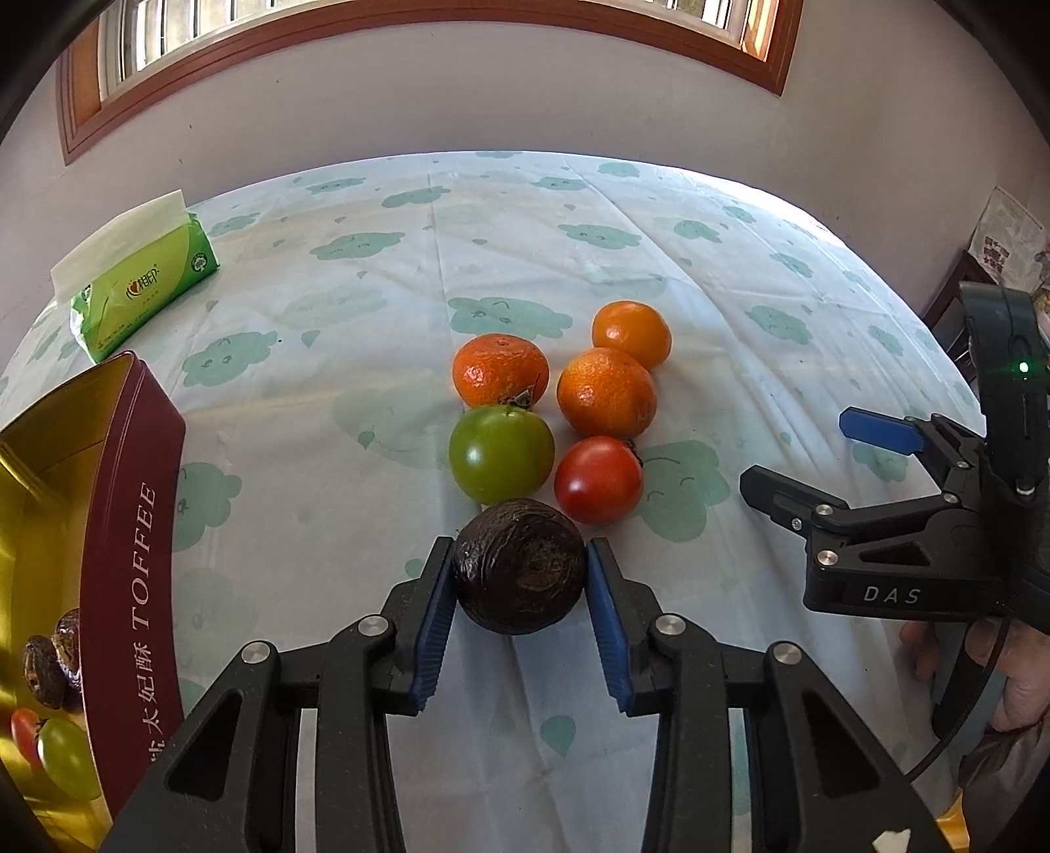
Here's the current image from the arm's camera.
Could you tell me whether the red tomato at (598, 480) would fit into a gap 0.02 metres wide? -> nope
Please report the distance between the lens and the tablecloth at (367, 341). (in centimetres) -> approx. 19.5 centimetres
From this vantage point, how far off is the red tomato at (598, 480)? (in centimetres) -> approx. 13.1 centimetres
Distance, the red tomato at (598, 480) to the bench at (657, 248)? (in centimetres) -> approx. 24.9 centimetres
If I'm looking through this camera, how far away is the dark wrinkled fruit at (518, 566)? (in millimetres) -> approx. 103 millimetres
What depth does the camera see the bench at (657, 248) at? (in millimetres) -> approx. 288 millimetres
